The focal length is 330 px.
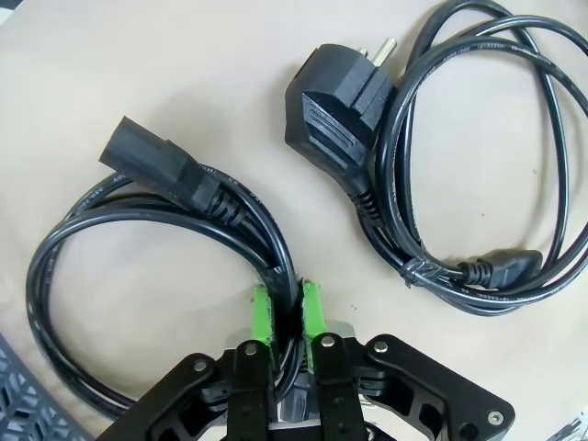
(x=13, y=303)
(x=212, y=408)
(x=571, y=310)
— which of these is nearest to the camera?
(x=212, y=408)

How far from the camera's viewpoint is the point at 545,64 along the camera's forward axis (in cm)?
12.1

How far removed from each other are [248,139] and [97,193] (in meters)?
0.071

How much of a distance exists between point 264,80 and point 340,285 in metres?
0.101

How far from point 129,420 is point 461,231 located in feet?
0.541

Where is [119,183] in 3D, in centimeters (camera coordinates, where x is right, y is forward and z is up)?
(-7.5, 12.9, 1.8)

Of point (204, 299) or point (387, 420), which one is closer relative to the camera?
point (204, 299)

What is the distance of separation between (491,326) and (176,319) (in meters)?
0.191

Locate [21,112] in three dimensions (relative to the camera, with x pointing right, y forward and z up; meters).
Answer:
(-0.134, 0.116, 0.055)

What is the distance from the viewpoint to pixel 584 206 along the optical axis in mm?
165

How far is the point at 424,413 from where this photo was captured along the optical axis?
0.085m

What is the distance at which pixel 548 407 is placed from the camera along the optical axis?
243mm

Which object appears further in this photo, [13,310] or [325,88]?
[13,310]

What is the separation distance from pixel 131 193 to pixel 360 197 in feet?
0.318

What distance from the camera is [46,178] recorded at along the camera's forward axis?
0.128m

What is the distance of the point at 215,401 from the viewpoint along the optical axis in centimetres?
9.2

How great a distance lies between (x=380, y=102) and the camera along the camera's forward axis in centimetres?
10.3

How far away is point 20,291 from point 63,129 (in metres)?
0.102

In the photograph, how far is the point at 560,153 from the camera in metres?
0.139

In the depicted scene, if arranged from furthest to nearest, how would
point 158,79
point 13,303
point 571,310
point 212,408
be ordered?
point 571,310 → point 13,303 → point 158,79 → point 212,408

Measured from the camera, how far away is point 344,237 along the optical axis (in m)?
0.153

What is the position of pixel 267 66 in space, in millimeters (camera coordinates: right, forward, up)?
(-11, 125, 65)

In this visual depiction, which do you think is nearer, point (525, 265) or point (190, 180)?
point (190, 180)
